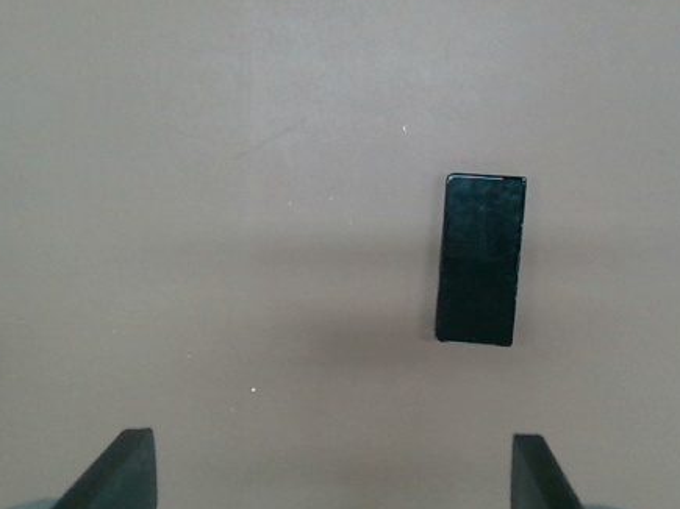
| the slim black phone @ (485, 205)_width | 7.0 cm. |
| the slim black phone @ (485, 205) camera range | 54.9 cm. |
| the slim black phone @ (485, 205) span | 15.6 cm. |
